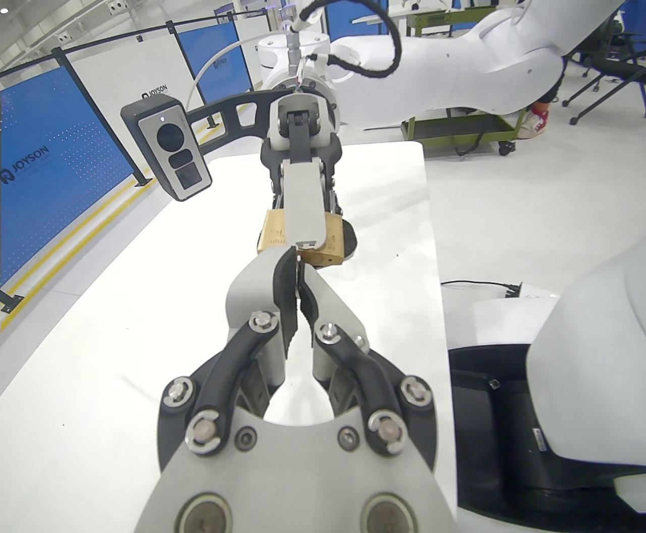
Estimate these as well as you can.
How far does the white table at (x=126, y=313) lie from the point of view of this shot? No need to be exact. 37 cm from the camera.
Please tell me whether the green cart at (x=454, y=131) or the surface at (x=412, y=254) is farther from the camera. Probably the green cart at (x=454, y=131).
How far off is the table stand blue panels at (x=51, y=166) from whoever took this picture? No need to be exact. About 161 cm from the camera.
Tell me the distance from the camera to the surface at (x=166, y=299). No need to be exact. The depth is 38 cm.
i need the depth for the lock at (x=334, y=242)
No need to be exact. Maybe 13 cm.
